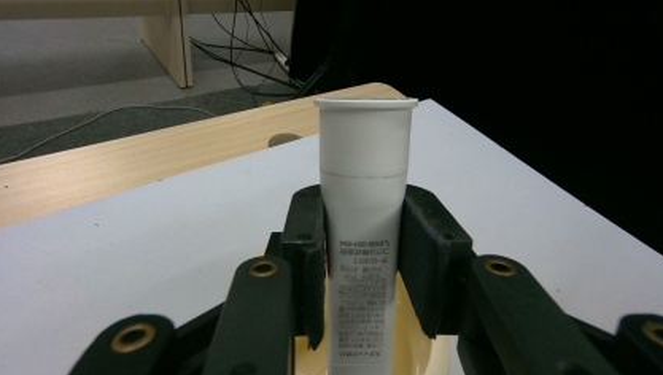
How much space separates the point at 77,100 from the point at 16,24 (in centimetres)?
78.6

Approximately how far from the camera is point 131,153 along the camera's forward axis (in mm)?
351

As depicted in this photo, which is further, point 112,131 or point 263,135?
point 112,131

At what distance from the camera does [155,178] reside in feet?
1.090

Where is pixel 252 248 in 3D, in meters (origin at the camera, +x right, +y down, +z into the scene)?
(-0.063, 0.049, 0.274)

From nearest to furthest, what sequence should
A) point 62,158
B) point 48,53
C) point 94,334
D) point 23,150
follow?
point 94,334 → point 62,158 → point 23,150 → point 48,53

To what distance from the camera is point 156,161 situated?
0.349 metres

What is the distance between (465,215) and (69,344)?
1.104ft

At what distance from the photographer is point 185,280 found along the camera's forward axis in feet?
0.800

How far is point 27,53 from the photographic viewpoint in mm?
1591

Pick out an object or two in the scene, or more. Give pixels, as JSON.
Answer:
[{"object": "tube", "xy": [364, 229]}]

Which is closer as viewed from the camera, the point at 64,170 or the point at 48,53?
the point at 64,170

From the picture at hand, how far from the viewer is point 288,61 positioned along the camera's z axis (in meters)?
1.729

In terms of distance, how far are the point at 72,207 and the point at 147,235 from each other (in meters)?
0.066

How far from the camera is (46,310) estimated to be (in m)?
0.212

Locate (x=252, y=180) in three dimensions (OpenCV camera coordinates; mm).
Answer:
(-76, -7, 329)

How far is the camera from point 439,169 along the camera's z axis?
1.323 ft
